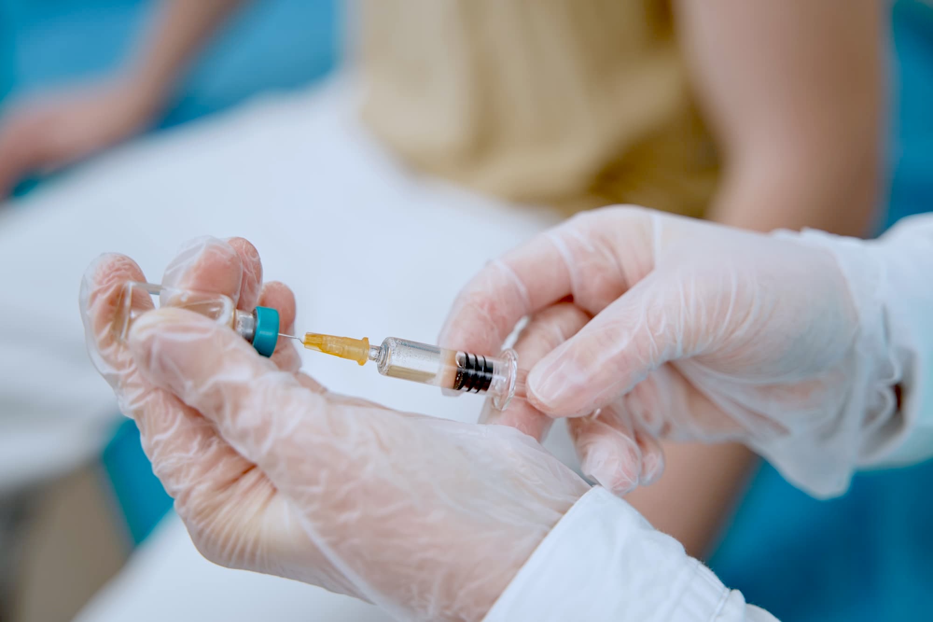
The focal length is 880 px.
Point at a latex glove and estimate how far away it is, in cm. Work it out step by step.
Position in the image: (316, 456)
Edge pixels: (81, 306), (514, 571)
Size in pixels = sqrt((514 - 81)**2 + (571 - 306)**2) = 508 px
Actual size ~ 13.4 cm
Depth = focal length * actual size / size in pixels = 880 * 13.4 / 508 = 23.2 cm
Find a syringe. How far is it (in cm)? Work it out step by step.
Position in the image: (428, 364)
Edge pixels: (279, 334), (523, 383)
Size in pixels = sqrt((523 - 279)**2 + (383 - 334)**2) = 249 px
Actual size ~ 7.6 cm
Depth = focal length * actual size / size in pixels = 880 * 7.6 / 249 = 26.9 cm
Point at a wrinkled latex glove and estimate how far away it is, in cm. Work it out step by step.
Position in the image: (694, 342)
Edge pixels: (455, 304), (892, 375)
Size in pixels = sqrt((892 - 455)**2 + (375 - 304)**2) = 443 px
Actual size ~ 15.1 cm
Depth = focal length * actual size / size in pixels = 880 * 15.1 / 443 = 30.0 cm
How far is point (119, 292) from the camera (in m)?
0.242
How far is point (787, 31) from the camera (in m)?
0.348
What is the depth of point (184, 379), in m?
0.227
